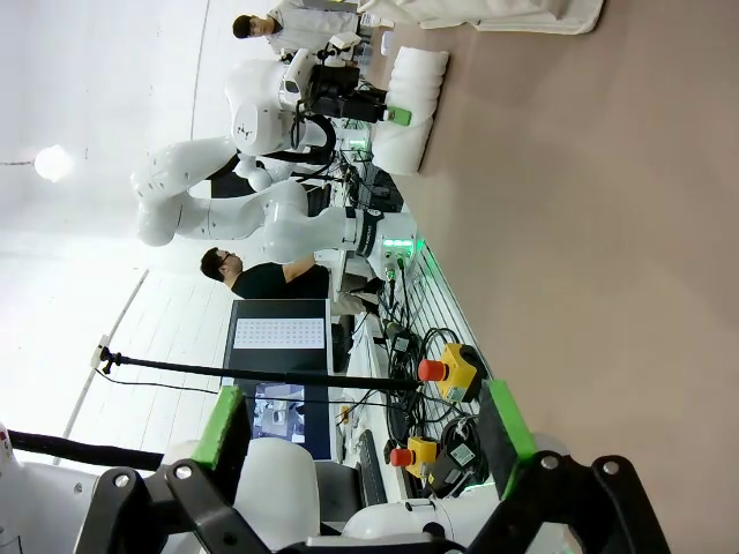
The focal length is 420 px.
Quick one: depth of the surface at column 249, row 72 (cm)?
Around 65.4 centimetres.
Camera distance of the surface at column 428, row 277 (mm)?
Around 985 millimetres.
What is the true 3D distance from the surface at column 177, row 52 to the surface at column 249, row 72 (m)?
approx 4.392 metres
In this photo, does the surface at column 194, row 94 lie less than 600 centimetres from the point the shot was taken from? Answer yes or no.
Yes.
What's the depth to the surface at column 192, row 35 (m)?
Its depth is about 3.812 metres.
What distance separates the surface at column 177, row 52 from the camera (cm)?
The surface at column 177, row 52 sits about 386.7 centimetres away.
